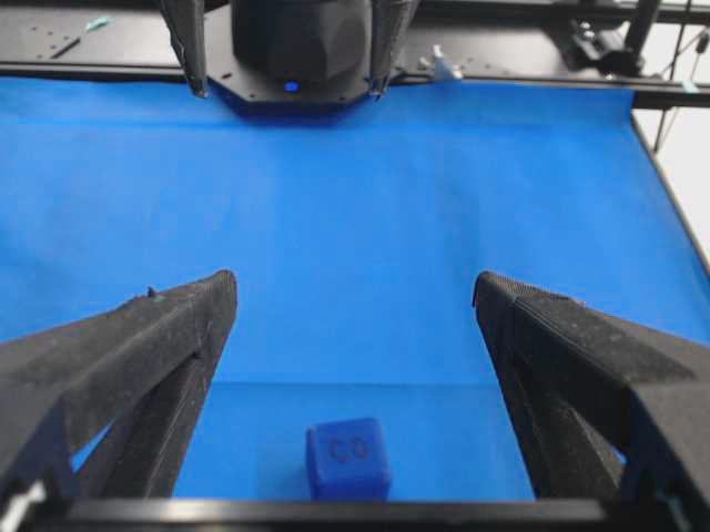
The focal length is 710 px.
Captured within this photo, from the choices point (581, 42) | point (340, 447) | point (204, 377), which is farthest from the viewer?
point (581, 42)

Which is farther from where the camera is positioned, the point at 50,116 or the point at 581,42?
the point at 581,42

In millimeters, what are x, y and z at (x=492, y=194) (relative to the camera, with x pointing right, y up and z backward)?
(123, 55, -581)

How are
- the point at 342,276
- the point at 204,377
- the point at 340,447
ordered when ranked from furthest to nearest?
the point at 342,276 → the point at 340,447 → the point at 204,377

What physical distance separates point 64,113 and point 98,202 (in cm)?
12.2

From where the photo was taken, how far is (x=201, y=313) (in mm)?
140

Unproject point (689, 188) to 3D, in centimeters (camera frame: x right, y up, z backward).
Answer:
(29.7, 6.2, -60.3)

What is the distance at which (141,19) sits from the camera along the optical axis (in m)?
0.746

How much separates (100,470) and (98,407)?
0.112 feet

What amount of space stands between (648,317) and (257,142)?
341 millimetres

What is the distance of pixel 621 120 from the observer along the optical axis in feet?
2.171

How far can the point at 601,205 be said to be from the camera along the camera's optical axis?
0.580 metres

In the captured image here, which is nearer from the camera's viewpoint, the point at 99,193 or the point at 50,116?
the point at 99,193

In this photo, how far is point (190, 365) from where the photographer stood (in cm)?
14.3

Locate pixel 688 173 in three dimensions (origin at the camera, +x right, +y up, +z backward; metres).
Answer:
(0.304, 0.077, -0.618)

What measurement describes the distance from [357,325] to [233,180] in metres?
0.175

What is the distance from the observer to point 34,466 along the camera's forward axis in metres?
0.089

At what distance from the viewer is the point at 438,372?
0.457 meters

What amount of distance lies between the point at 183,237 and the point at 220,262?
0.038 metres

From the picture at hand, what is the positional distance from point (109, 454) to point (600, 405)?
0.086 metres

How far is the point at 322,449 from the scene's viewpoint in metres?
0.342

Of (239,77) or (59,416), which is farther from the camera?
(239,77)

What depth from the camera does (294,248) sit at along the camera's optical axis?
0.525 metres
